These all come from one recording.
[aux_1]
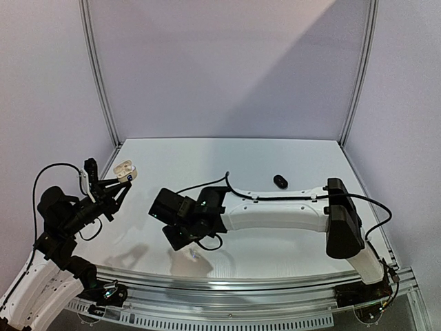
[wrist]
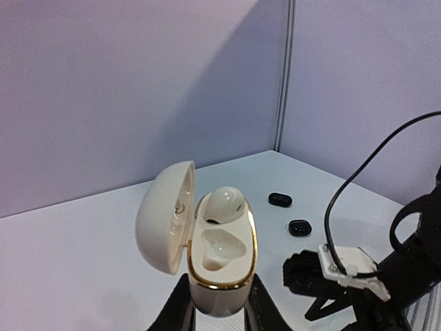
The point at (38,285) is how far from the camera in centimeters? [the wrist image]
29.6cm
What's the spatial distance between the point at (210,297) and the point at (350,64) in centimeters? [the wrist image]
94.7cm
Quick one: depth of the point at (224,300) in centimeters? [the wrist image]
6.6cm
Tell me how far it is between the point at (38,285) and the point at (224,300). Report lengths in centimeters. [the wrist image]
43.5cm
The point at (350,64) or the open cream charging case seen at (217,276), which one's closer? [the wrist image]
the open cream charging case seen at (217,276)
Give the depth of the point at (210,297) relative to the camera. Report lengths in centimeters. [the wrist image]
6.5cm
